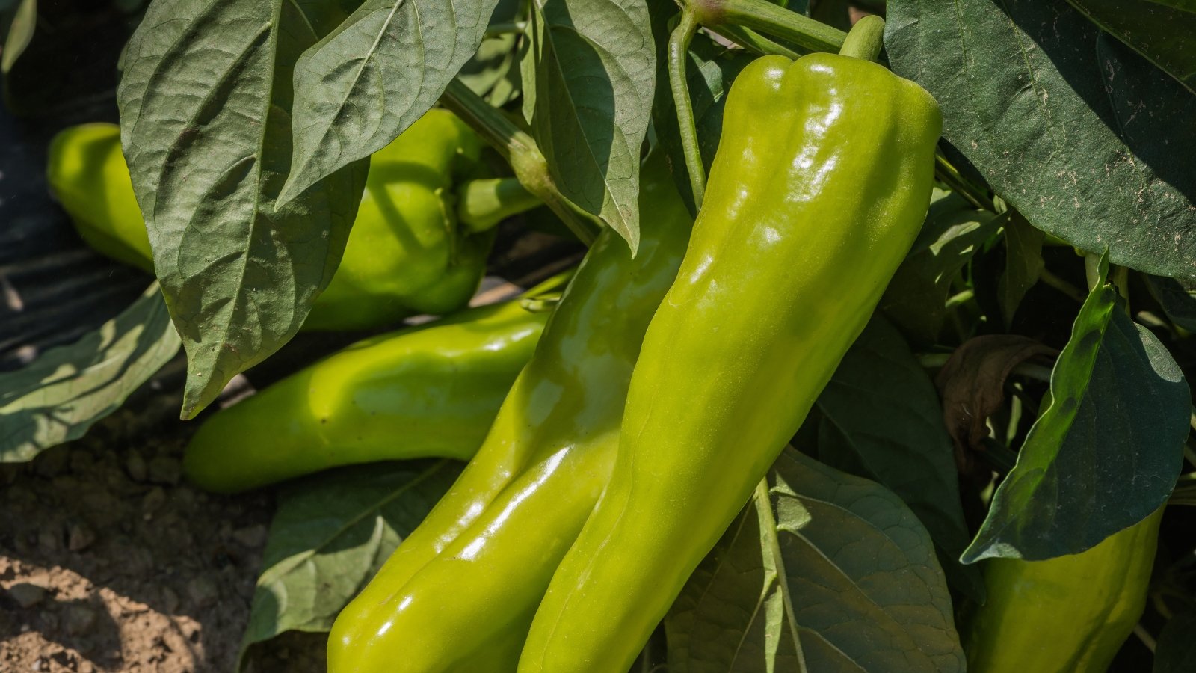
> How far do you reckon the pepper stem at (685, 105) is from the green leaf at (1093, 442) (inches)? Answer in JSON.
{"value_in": 4.7}
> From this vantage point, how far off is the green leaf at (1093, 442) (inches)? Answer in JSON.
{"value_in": 13.6}
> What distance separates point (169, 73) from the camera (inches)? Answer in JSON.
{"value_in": 14.1}
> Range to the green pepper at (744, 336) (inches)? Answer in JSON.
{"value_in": 13.2}
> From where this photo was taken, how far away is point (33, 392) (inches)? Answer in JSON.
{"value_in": 18.7}
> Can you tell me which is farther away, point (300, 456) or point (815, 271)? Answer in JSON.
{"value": "point (300, 456)"}
